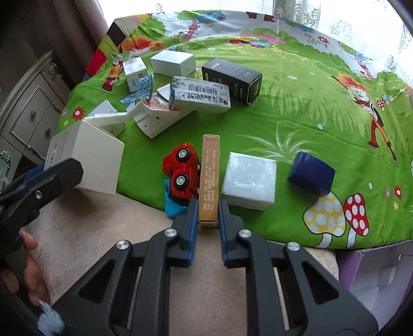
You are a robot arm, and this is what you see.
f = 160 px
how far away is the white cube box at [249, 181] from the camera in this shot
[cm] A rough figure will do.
Around 12 centimeters

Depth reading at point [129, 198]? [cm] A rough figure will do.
Around 16 centimeters

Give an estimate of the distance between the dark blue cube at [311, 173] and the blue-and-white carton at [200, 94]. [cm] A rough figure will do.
Around 15 centimeters

